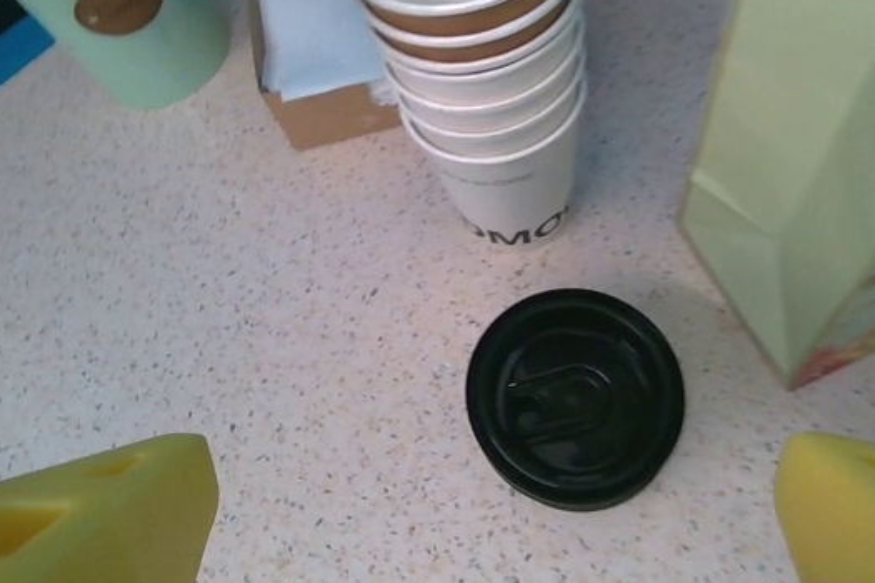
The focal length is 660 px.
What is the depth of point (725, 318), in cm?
34.4
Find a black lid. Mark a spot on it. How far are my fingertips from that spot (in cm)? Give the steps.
Where the fingertips would meet: at (493, 465), depth ≈ 9.3 cm
Black lid: at (574, 397), depth ≈ 28.5 cm
Ahead = object depth - fingertip depth = 28.5 - 9.3 = 19.2 cm
Right of the fingertips ≈ 3.8 cm
Down from the fingertips ≈ 4.1 cm
Total distance = √(ahead² + right² + down²) = √(19.2² + 3.8² + 4.1²) = 20.0 cm
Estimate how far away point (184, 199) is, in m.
0.438
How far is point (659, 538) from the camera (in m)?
0.295
